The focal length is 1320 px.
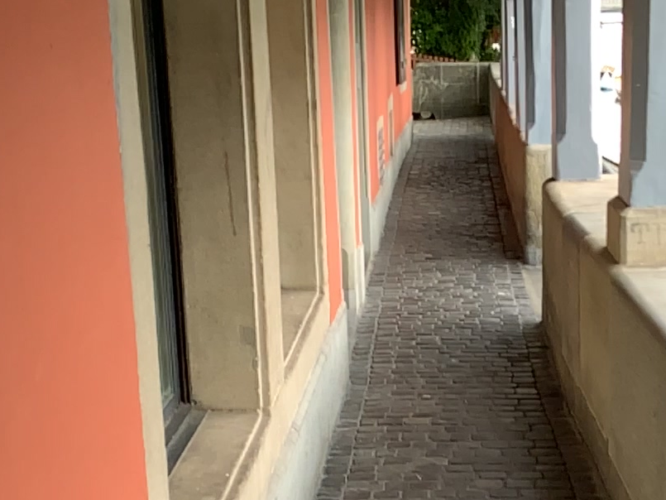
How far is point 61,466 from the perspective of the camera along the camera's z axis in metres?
1.65

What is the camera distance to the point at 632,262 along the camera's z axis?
415 cm

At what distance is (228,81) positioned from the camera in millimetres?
3357

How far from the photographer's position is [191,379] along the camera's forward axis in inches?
119

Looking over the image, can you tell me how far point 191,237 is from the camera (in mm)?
3249

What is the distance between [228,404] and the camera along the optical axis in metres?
3.29

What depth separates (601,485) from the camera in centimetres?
416

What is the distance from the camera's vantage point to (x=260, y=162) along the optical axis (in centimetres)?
354

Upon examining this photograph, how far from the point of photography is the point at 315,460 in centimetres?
457
